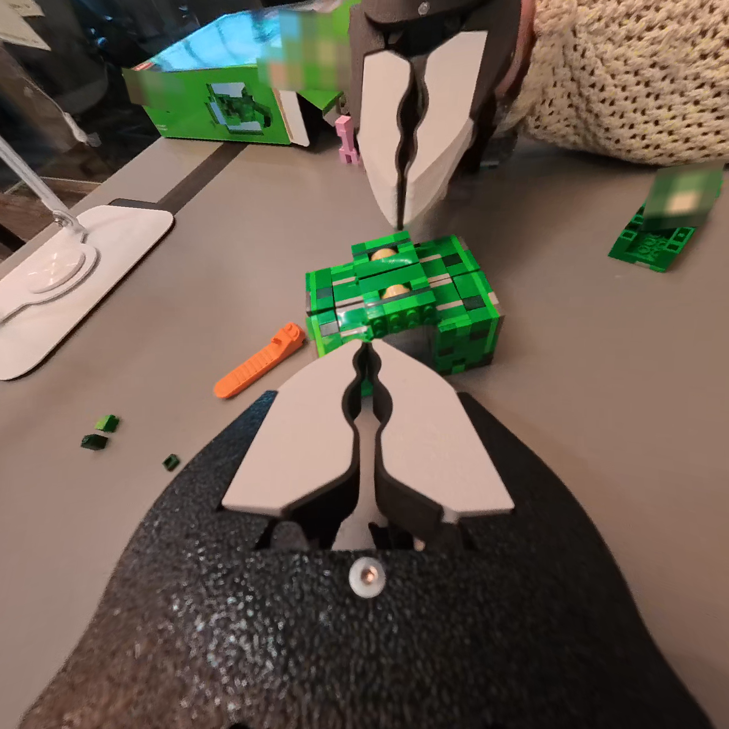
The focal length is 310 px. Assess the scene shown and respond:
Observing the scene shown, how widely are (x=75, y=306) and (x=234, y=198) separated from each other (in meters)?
0.19

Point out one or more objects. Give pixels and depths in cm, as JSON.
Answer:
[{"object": "orange brick separator", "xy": [260, 366], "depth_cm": 21.2}, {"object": "green lego build", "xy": [402, 303], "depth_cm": 14.0}, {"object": "grey table", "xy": [591, 394], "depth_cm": 16.7}, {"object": "green box", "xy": [221, 106], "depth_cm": 38.1}, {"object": "knit sleeve", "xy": [631, 79], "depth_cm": 20.4}]

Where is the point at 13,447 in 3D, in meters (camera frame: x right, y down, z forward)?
(-0.258, 0.061, 0.225)

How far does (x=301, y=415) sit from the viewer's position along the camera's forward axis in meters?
0.09

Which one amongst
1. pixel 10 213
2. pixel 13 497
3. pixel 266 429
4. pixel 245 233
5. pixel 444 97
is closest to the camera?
pixel 266 429

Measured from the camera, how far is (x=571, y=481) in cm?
14.9

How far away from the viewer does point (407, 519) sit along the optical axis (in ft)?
0.23

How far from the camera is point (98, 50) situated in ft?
6.69

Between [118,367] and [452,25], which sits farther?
[118,367]

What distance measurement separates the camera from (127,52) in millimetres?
2262

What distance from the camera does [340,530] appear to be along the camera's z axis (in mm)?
157

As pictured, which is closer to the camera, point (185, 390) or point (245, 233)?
point (185, 390)

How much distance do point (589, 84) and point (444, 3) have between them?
0.13m

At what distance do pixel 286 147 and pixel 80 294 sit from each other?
0.29 meters

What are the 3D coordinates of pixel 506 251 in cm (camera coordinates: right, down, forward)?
(10.7, -8.6, 23.1)

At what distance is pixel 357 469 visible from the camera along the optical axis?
0.238 feet

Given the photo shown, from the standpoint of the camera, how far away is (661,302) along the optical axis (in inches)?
7.33

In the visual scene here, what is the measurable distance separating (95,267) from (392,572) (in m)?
0.42
